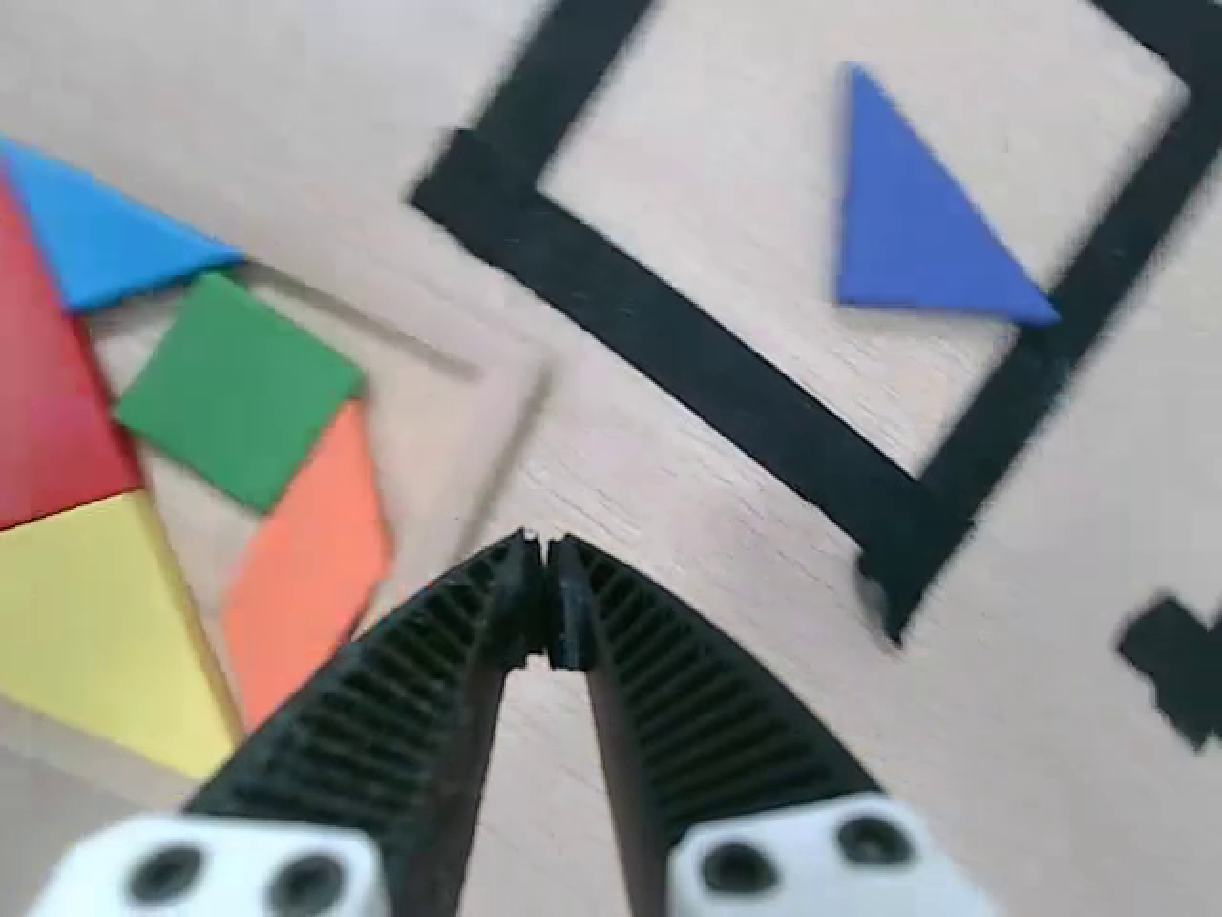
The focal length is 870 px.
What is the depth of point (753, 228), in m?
0.183
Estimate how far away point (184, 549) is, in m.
0.177
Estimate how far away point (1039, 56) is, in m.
0.186
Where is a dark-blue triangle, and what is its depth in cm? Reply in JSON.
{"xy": [917, 201], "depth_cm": 17.7}
